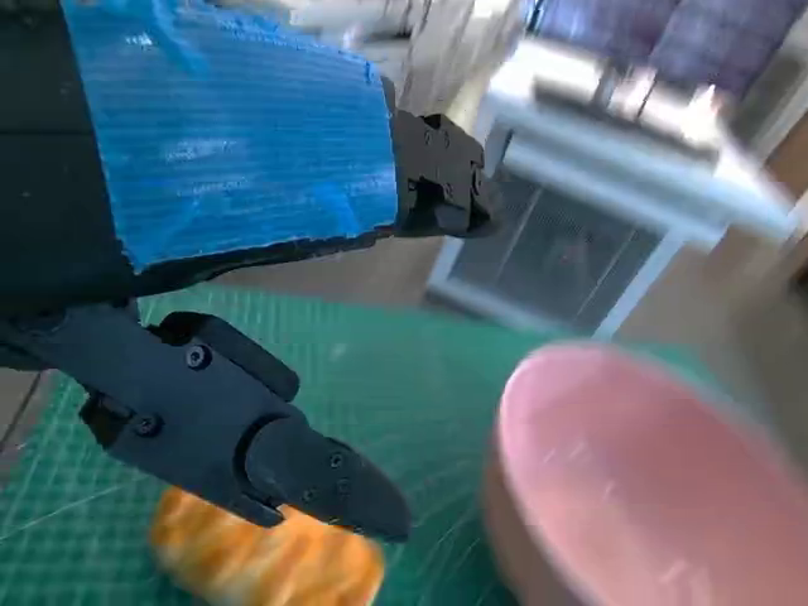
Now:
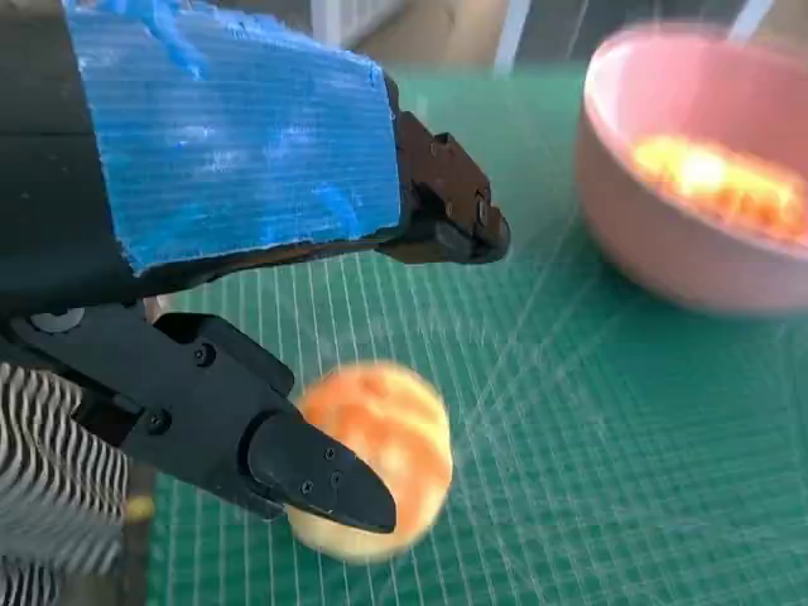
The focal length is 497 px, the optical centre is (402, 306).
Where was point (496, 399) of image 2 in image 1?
out of view
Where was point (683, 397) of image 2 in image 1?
out of view
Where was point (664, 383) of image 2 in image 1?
out of view
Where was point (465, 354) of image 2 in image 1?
out of view
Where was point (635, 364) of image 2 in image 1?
out of view
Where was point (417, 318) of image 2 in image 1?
out of view
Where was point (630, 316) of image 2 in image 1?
out of view
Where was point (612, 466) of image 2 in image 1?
out of view
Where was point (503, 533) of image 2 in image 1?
out of view
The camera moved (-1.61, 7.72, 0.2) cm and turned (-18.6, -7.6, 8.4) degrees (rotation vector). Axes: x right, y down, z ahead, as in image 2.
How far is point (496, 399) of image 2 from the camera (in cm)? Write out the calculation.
Same point in image 1: out of view, so can't triangulate
Estimated depth ≈ 23.5 cm
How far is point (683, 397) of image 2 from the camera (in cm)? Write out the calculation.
Same point in image 1: out of view, so can't triangulate
Estimated depth ≈ 24.6 cm
